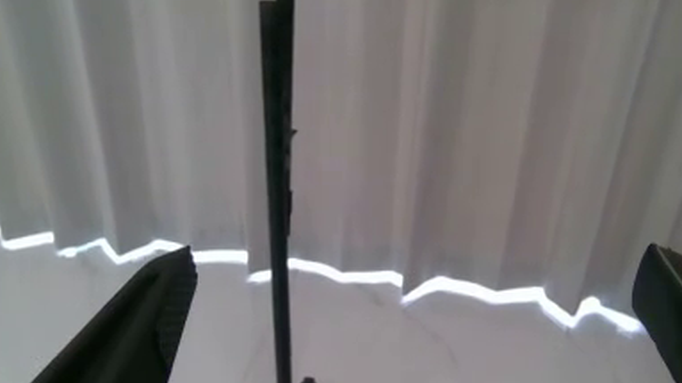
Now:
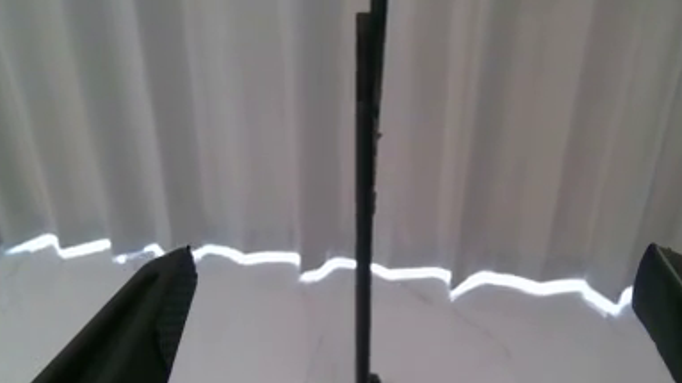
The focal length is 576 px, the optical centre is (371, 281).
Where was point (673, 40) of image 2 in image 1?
[630, 43]
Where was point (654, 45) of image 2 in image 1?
[610, 48]
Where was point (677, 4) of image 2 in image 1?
[633, 6]
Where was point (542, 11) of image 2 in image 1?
[496, 9]
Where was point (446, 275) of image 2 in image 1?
[398, 280]
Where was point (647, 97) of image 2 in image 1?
[603, 101]
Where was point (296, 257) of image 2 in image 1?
[245, 256]
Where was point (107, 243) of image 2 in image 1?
[51, 236]
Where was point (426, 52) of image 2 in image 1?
[378, 48]
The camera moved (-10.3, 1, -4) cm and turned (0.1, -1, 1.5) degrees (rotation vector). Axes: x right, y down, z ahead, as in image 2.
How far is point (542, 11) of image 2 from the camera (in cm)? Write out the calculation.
Same point in image 1: (496, 9)
Lens distortion: small
With the camera's turn undone = (496, 9) rotated by (-0.1, 1, -1.5) degrees = (499, 6)
Disparity in x = 499 − 542 = -43 px
Pixels from centre = 499 − 371 = 128 px
Depth = (focal length × move right − pixels from centre × move ahead) ÷ disparity = (576 × (-10.3) − 128 × (-4)) ÷ (-43) = (-5932.8 − (-512)) ÷ (-43) = -5420.8 ÷ (-43) = 126.1 cm
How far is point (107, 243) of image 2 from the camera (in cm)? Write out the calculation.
Same point in image 1: (51, 236)
Lens distortion: small
With the camera's turn undone = (51, 236) rotated by (-0.1, 1, -1.5) degrees = (63, 246)
Disparity in x = 63 − 107 = -44 px
Pixels from centre = 63 − 371 = -308 px
Depth = (focal length × move right − pixels from centre × move ahead) ÷ disparity = (576 × (-10.3) − (-308) × (-4)) ÷ (-44) = (-5932.8 − 1232) ÷ (-44) = -7164.8 ÷ (-44) = 162.8 cm
